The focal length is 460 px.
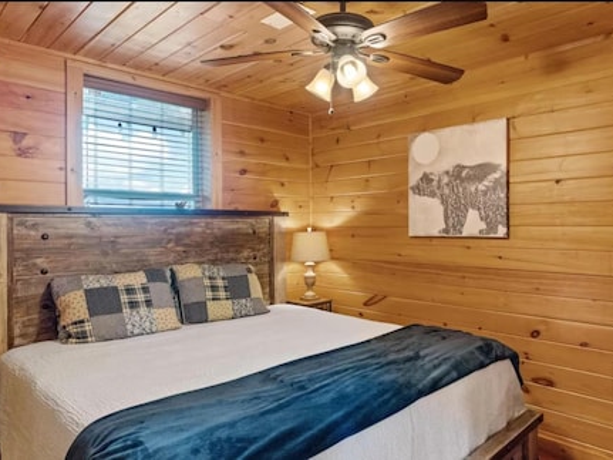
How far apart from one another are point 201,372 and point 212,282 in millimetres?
1097

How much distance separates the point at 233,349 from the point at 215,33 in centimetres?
153

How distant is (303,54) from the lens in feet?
5.97

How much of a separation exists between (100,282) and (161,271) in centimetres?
35

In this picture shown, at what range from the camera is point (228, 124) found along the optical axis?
11.3ft

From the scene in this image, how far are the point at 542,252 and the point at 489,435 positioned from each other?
114 cm

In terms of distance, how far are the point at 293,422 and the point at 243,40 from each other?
1.89 meters

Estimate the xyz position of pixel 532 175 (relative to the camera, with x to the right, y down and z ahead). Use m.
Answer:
(1.31, -0.31, 2.56)

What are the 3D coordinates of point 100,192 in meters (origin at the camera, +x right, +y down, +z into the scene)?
(-1.24, -0.22, 2.93)

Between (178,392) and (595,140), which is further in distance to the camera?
(595,140)

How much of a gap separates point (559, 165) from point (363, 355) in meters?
1.56

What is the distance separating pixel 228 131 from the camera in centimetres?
344

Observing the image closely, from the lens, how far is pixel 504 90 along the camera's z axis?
8.80 feet

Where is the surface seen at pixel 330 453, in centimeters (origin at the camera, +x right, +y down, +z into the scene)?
(7, 66, 137)

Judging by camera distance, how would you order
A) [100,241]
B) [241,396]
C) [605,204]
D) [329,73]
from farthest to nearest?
[100,241] → [605,204] → [329,73] → [241,396]

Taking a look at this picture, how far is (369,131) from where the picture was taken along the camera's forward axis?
3.54 metres

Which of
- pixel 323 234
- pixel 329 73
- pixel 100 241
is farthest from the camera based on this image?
pixel 323 234

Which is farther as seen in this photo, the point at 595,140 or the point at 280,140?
the point at 280,140

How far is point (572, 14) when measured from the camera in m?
1.89

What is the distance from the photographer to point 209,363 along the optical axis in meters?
1.91

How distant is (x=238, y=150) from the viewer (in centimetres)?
349

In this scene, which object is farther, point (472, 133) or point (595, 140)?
point (472, 133)

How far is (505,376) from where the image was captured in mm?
1990
